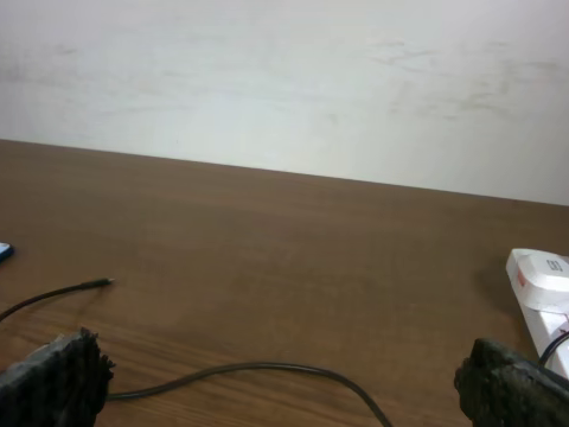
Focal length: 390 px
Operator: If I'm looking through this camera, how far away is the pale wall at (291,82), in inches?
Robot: 22.9 inches.
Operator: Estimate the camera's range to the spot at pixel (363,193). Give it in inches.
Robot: 23.0 inches.
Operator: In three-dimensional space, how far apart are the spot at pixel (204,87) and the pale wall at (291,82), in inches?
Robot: 5.6 inches.
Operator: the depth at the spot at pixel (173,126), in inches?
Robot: 26.1 inches.
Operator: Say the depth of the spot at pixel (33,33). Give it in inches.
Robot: 25.5 inches.
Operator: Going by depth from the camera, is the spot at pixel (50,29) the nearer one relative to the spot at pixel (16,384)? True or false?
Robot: False.
